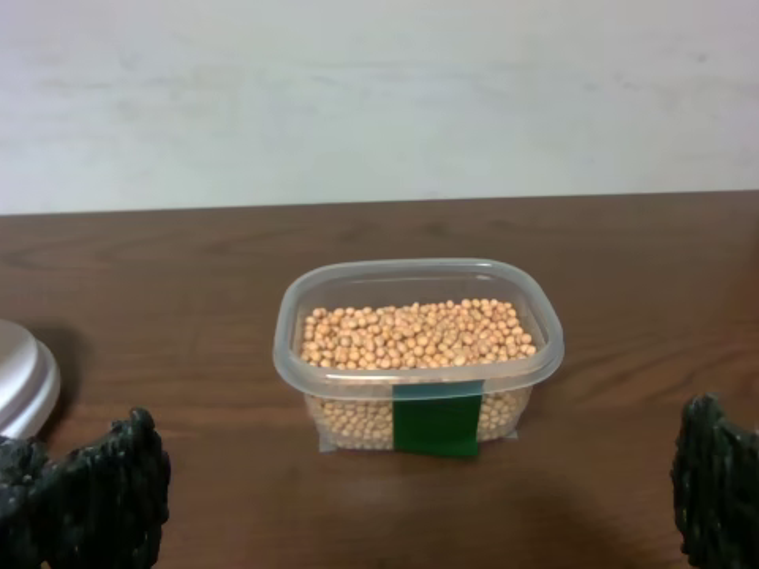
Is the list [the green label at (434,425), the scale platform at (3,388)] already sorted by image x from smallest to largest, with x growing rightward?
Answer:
no
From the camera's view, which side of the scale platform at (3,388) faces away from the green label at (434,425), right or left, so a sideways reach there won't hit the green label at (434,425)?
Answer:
left
